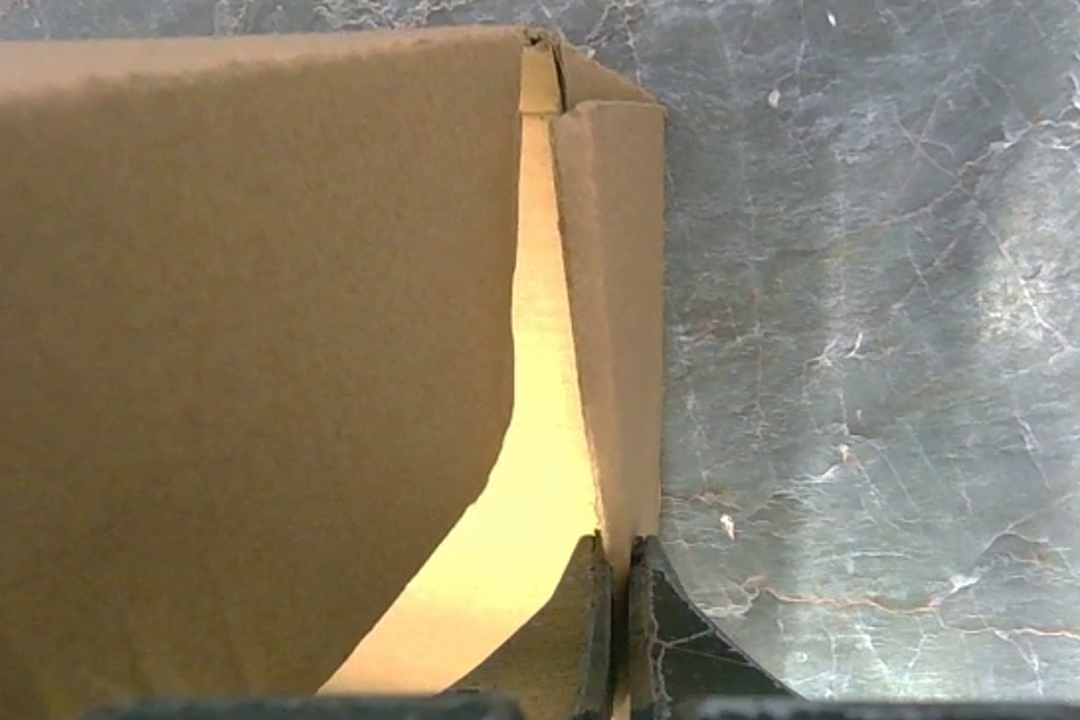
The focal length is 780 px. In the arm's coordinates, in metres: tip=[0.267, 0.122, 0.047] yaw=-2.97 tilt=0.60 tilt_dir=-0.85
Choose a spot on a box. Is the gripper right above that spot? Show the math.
Box: at (331, 311)
Where the gripper would land: (679, 479)
Offset right in the image: about -0.015 m
Offset up in the image: about 0.056 m
Image right, in the arm's axes = (cos(yaw), sin(yaw)) = (cos(-2.97), sin(-2.97)) = (-0.985, -0.171)
Image up, in the arm's axes = (-sin(yaw), cos(yaw)) = (0.171, -0.985)
Move = offset right * image right + offset up * image up = -0.015 * (-0.985, -0.171) + 0.056 * (0.171, -0.985) = (0.024, -0.053) m
New position = tip + move = (0.267, 0.122) + (0.024, -0.053) = (0.291, 0.069) m
Length of the move = sqrt(0.024^2 + (-0.053)^2) = 0.058 m
Lined up (within 0.02 m)? 0.058 >= 0.02, so no
